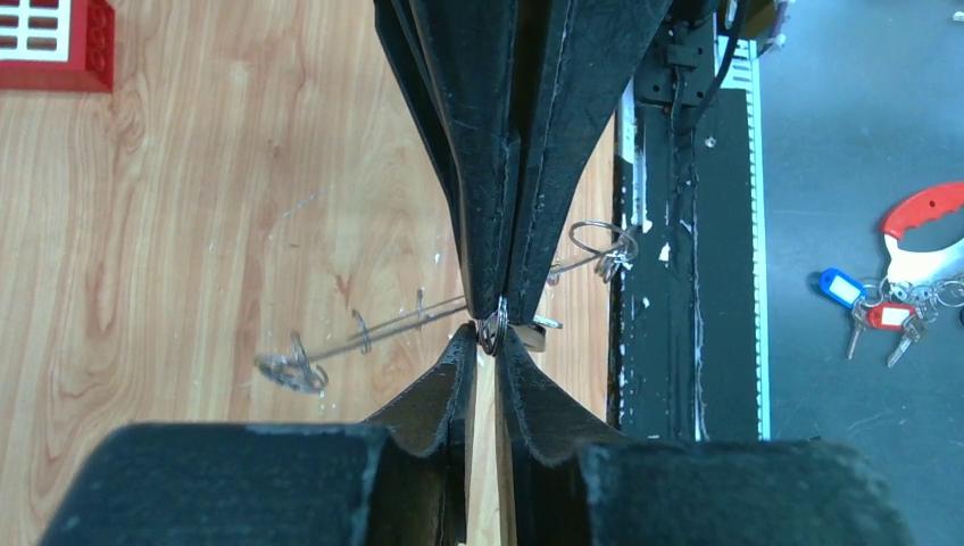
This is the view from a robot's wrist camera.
**Question:** Tallying items from right to left across the image, does the key at (845, 290) get tallied before the red block at (55, 59)?
[A] no
[B] yes
**Answer:** [B] yes

**Question:** With a dark bar growing down from the image's top, would the red block at (55, 59) stay uncovered longer than the key at (845, 290)?
[A] no
[B] yes
**Answer:** [A] no

**Question:** Would pulling the key at (845, 290) toward the red block at (55, 59) mean dragging it to the right in the image?
[A] no
[B] yes
**Answer:** [A] no

